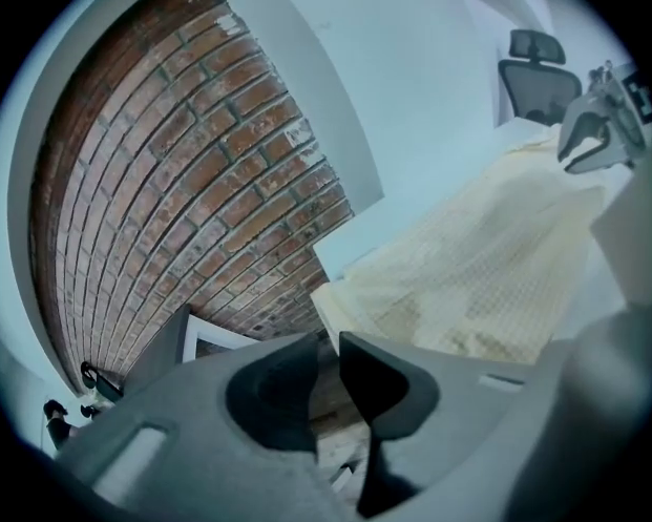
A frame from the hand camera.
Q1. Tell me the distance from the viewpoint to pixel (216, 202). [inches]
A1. I'd say 12.4 in.

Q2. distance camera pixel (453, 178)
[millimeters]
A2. Its depth is about 200 mm.

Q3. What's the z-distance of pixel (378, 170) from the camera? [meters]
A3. The depth is 0.215 m.

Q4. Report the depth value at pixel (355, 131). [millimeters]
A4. It's 189 mm away.

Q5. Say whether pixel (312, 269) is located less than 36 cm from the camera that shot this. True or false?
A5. false

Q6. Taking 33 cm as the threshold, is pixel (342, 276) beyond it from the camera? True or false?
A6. false

